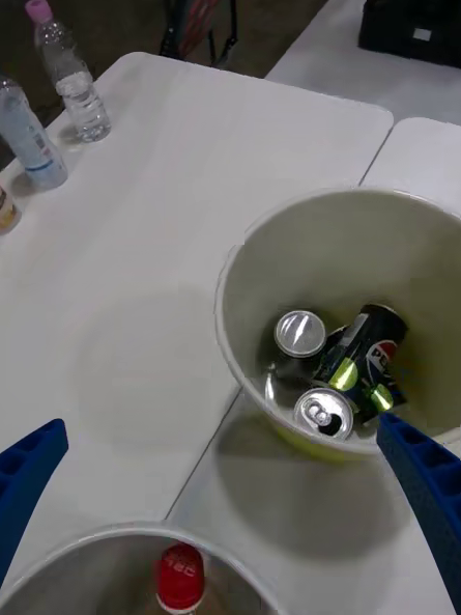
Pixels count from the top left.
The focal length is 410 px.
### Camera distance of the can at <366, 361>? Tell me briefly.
The distance from the camera to the can at <366, 361> is 401 mm.

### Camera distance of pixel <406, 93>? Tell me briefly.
The distance from the camera to pixel <406, 93> is 2096 mm.

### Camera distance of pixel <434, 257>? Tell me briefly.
The distance from the camera to pixel <434, 257> is 340 mm.

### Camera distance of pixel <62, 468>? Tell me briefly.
The distance from the camera to pixel <62, 468> is 474 mm.

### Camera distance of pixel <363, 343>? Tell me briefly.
The distance from the camera to pixel <363, 343> is 404 mm.

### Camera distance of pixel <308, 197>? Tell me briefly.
The distance from the camera to pixel <308, 197> is 337 mm.

